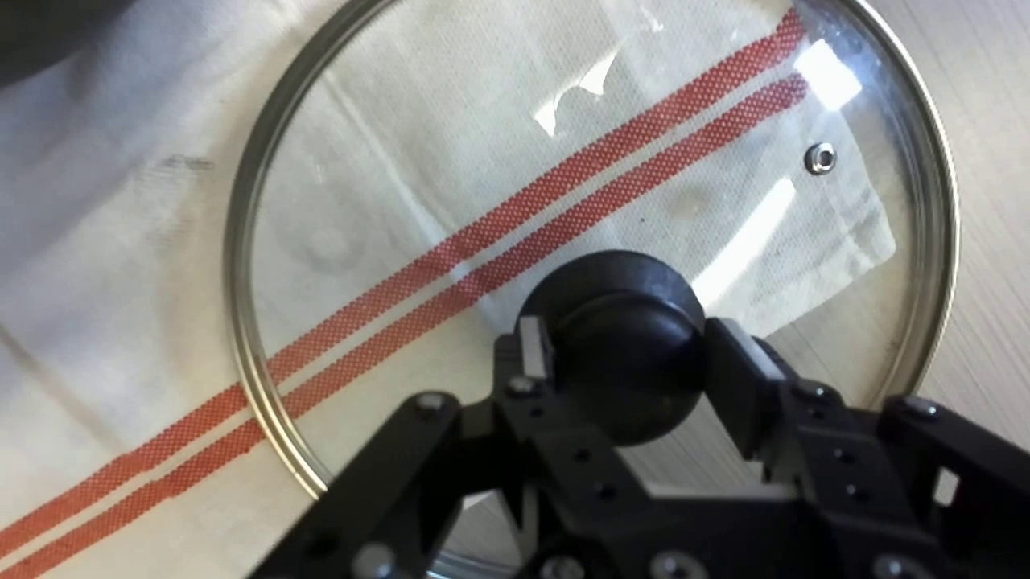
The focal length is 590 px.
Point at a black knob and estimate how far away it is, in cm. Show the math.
Pixel: (628, 370)
Edge pixels: (583, 256), (669, 431)
Apparent span = sqrt((669 - 583)^2 + (431 - 256)^2) = 195 px
Physical span ≈ 5.9 cm
Depth = focal length * physical span / apparent span = 590 * 5.9 / 195 = 17.9 cm
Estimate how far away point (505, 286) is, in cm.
21.1
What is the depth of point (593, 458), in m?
0.10
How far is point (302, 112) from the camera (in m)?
0.19
